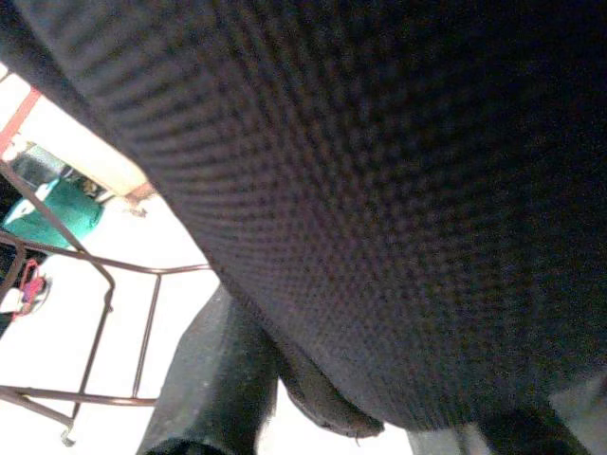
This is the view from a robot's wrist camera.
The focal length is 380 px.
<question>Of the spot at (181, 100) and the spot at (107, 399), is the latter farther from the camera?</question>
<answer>yes</answer>
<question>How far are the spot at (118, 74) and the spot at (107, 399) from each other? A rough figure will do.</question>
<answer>1023 mm</answer>
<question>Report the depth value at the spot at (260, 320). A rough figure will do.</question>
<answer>67 mm</answer>
